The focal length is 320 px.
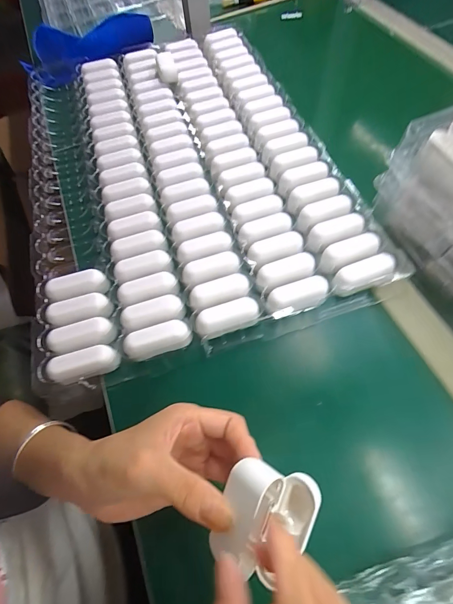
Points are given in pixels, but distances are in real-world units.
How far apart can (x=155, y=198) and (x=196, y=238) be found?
3.45 inches

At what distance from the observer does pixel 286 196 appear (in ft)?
1.28

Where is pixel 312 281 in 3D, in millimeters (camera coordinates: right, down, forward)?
(87, -22, 325)

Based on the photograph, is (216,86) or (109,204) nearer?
(109,204)

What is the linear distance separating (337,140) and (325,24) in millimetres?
350

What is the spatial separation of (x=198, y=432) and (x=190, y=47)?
606 millimetres

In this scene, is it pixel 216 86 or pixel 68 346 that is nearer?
pixel 68 346

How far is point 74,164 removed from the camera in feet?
1.54

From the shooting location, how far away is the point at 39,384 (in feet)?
0.98

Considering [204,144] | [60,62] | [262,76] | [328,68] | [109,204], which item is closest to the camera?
[109,204]

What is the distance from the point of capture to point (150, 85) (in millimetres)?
498

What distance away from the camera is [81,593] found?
1.010 ft

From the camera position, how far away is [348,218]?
356mm

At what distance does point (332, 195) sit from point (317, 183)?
0.03 m

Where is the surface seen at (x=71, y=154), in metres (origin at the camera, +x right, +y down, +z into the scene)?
(-0.235, -0.225, 0.477)

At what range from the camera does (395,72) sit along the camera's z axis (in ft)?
2.46

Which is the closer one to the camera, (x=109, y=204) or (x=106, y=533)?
(x=106, y=533)

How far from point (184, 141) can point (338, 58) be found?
1.966 ft

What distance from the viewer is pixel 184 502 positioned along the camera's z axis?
0.19 m

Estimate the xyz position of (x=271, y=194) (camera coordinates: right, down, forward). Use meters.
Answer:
(0.055, -0.130, 0.381)

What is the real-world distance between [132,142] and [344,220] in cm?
31.1

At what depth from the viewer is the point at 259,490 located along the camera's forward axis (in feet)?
0.59

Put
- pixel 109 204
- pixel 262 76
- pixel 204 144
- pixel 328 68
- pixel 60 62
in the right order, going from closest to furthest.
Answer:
1. pixel 109 204
2. pixel 204 144
3. pixel 262 76
4. pixel 60 62
5. pixel 328 68
